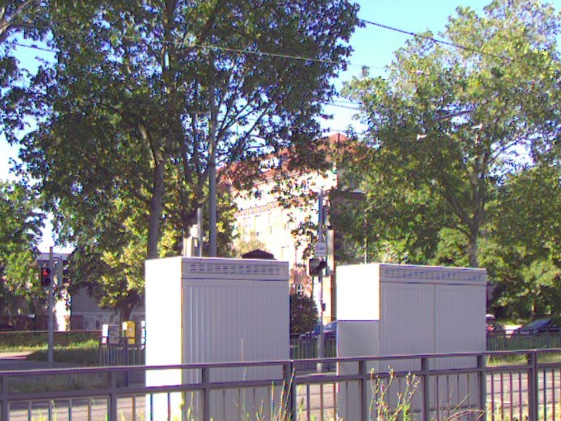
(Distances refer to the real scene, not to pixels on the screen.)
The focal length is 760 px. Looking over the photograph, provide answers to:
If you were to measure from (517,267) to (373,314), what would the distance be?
60.9 metres

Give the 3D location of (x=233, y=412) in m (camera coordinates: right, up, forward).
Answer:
(-0.34, -1.40, 5.39)

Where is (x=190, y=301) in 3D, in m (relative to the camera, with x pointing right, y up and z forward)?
(-0.65, -0.62, 5.39)

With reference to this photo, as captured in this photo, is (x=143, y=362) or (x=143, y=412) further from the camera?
(x=143, y=362)

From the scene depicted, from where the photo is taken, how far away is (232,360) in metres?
5.26

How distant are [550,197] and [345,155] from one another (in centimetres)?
1553

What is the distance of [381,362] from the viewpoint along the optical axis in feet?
21.3

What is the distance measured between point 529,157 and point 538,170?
32.8 feet

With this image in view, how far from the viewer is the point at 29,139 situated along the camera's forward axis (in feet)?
79.0

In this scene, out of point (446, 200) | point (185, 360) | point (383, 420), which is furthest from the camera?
point (446, 200)

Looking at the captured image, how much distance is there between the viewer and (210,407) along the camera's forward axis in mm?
5366

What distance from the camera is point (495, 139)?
42.4m

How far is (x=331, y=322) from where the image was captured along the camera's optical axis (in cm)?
685

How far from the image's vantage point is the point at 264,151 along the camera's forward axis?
1189 inches

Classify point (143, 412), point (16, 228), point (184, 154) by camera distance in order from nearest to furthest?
point (143, 412) < point (184, 154) < point (16, 228)

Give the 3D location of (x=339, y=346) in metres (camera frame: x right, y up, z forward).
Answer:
(0.50, -1.14, 6.73)

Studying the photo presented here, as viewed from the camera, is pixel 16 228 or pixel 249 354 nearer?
pixel 249 354

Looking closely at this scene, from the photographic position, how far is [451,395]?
6690 millimetres

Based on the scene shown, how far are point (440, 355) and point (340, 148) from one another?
3393 centimetres

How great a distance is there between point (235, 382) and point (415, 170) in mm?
37560

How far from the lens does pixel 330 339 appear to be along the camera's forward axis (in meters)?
6.84

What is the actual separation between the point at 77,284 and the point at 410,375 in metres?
62.7

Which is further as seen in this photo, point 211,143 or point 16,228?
point 16,228
